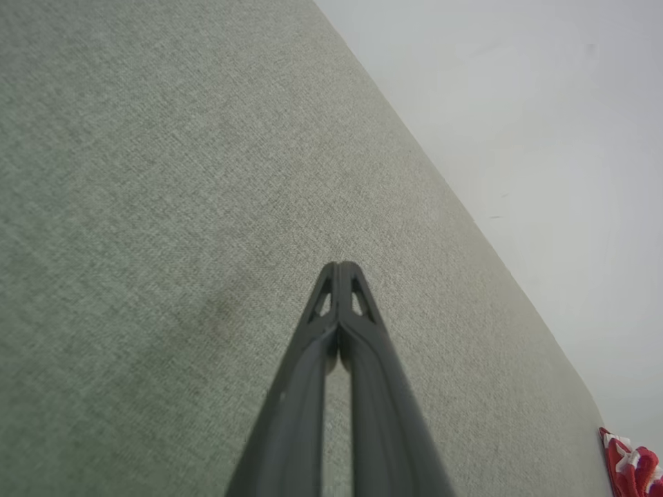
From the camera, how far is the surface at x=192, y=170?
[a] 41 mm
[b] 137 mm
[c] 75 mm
[b] 137 mm
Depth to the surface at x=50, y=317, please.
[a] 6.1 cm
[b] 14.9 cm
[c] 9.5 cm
[c] 9.5 cm
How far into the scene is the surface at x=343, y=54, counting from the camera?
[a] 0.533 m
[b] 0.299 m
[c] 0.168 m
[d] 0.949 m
[b] 0.299 m
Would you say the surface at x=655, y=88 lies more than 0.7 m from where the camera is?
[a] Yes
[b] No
[b] No
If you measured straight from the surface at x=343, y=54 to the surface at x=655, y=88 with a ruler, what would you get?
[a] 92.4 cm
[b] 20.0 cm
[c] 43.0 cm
[c] 43.0 cm
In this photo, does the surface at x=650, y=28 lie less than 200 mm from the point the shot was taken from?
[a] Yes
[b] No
[b] No
